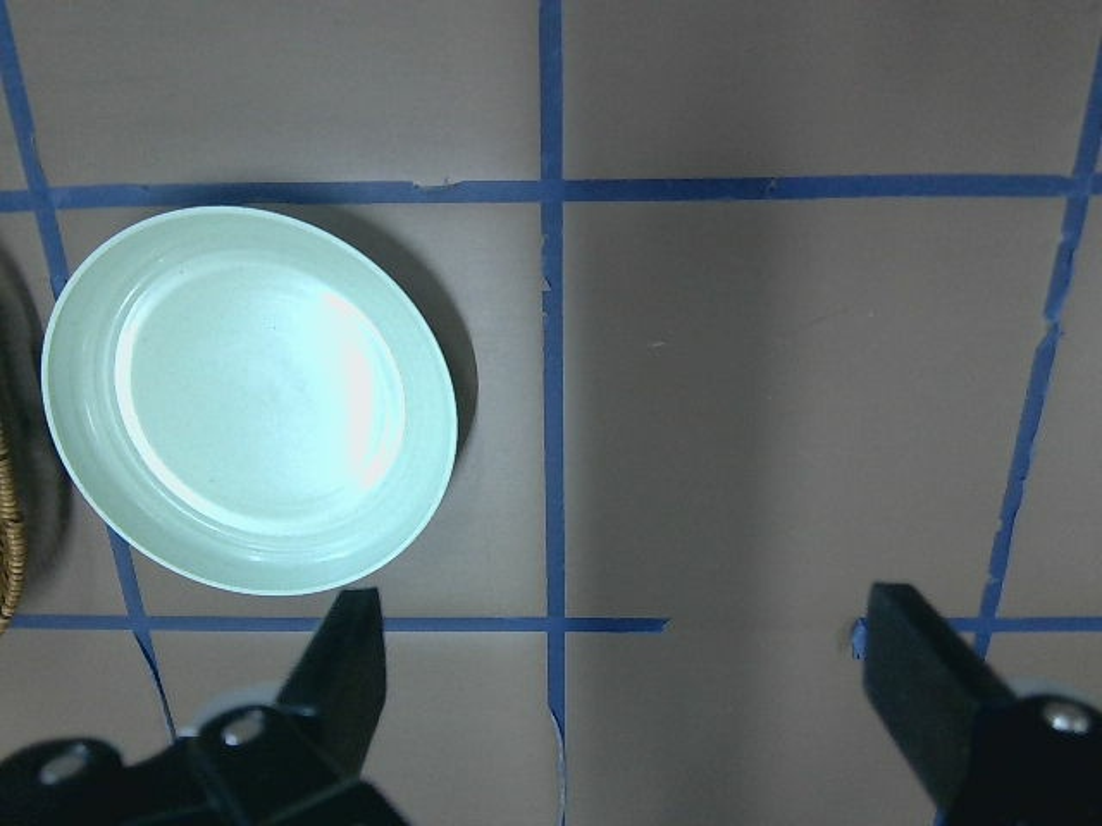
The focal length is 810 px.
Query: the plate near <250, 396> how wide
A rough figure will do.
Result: 20 centimeters
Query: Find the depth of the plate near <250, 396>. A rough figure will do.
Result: 40 centimeters
